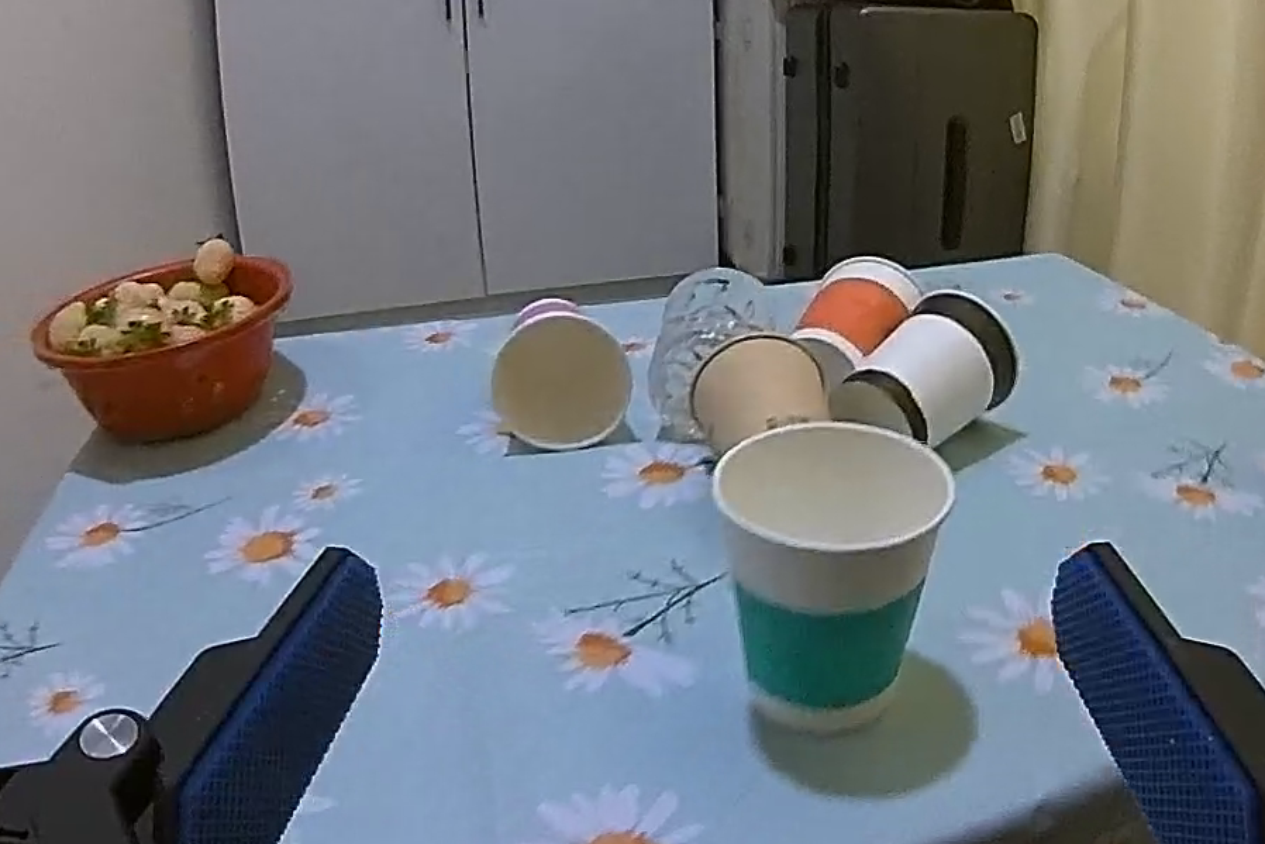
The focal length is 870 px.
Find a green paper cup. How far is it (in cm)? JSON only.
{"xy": [831, 516], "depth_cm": 29.3}
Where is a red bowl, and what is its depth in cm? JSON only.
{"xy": [182, 388], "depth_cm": 43.4}
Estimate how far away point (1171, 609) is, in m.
0.32
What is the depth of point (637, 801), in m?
0.25
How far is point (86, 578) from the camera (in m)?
0.33
